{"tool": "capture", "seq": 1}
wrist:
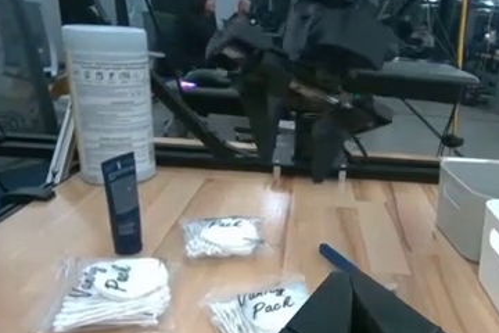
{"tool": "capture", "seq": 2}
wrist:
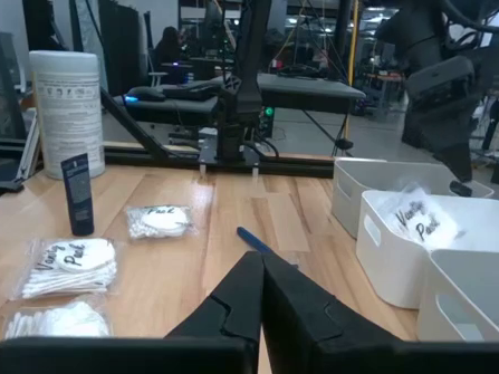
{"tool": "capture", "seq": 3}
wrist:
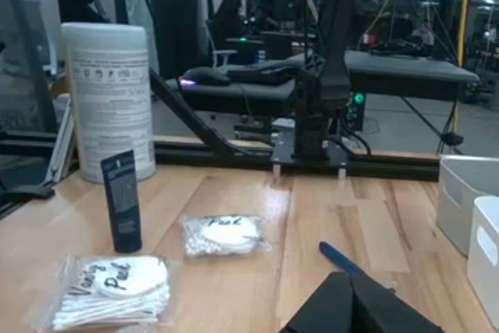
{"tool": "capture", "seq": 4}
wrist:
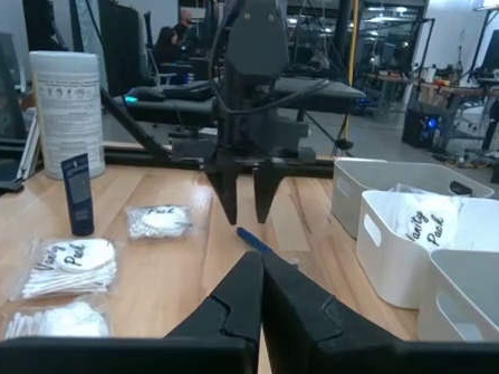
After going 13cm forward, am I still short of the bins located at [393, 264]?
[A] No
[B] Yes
[B] Yes
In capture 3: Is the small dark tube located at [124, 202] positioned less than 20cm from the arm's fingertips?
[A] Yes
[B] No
[B] No
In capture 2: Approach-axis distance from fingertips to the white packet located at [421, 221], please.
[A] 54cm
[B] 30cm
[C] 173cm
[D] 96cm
[B] 30cm
